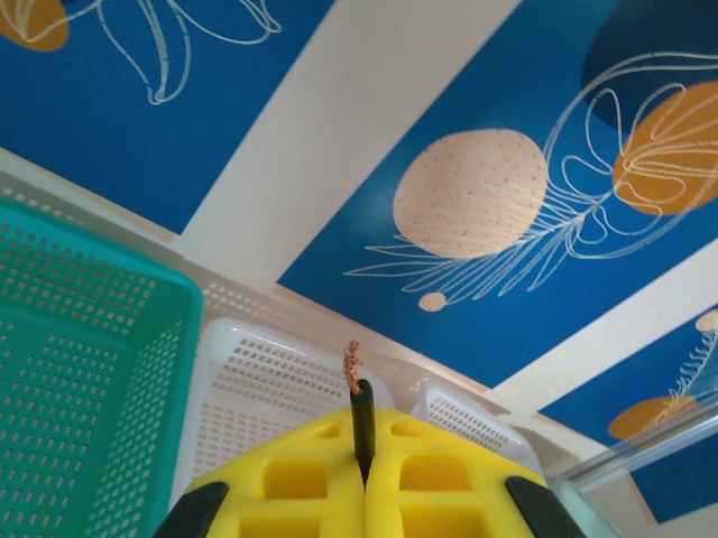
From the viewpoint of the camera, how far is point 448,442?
75mm

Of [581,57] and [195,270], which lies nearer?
[581,57]

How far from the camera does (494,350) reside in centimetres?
66.5

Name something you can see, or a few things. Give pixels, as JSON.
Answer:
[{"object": "black cable", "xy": [362, 432]}]

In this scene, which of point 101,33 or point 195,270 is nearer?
point 101,33

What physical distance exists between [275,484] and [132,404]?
0.42 meters

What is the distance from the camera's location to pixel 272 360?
1.723 ft

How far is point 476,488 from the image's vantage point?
0.06m

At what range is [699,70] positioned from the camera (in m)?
0.42

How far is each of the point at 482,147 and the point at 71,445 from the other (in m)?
0.49

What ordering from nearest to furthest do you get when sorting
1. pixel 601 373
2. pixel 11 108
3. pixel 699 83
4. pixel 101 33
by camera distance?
pixel 101 33 < pixel 11 108 < pixel 699 83 < pixel 601 373

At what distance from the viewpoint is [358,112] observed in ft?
1.37

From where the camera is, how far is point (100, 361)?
0.46 metres

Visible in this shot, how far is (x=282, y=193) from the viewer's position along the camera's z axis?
46.7cm

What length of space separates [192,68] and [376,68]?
0.529 ft

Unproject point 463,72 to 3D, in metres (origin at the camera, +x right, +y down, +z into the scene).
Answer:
(0.096, -0.180, 0.402)

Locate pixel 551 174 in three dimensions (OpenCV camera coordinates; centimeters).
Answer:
(20.9, -10.3, 47.9)

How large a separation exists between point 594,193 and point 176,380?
0.48 m
